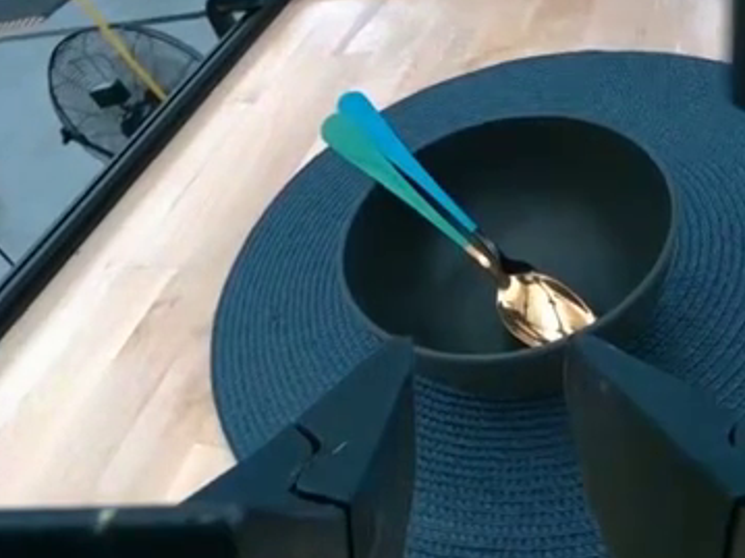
### If the robot exchanged the positions of the green handle @ (341, 131) and the spoon @ (544, 310), would the green handle @ (341, 131) appear on the right or left of the spoon @ (544, 310)?
Right.

### Someone who gets it right says the spoon @ (544, 310) is on which side of the gripper in the camera view, left or right?
Right.

### In pixel coordinates with the origin at the top-left and y increasing downward, which has the smaller y value: the green handle @ (341, 131) or the spoon @ (544, 310)?
The green handle.

### If a tool sits on the right side of the green handle @ (341, 131) in the camera's view and pushes it sideways, will the green handle @ (341, 131) move away from the gripper?
Yes.

